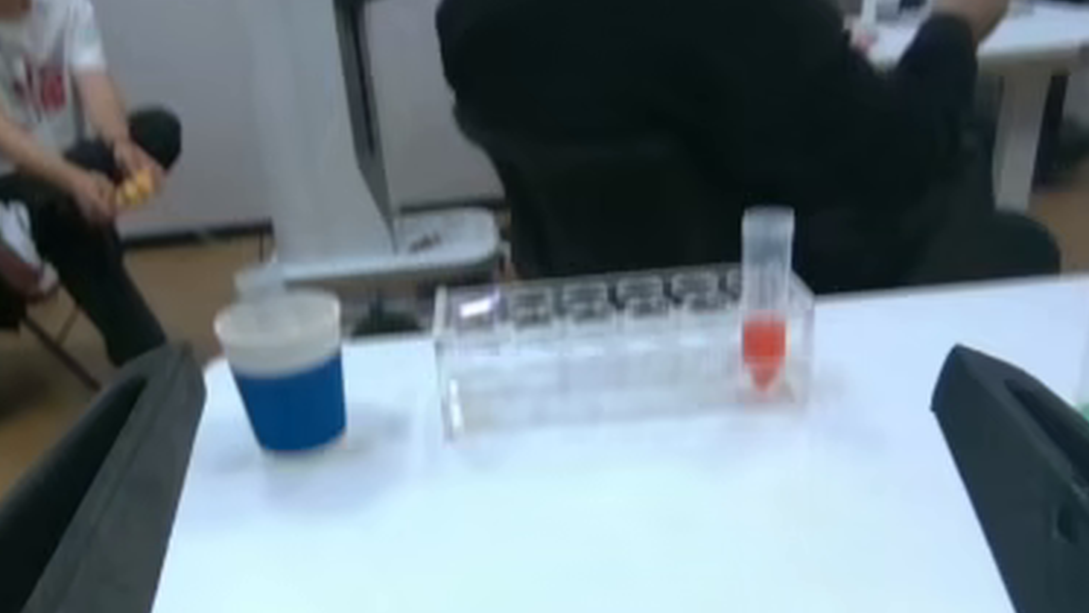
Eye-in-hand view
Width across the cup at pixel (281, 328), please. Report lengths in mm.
65 mm
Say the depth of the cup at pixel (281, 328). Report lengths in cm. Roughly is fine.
60 cm
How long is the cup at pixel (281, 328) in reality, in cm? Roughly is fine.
11 cm
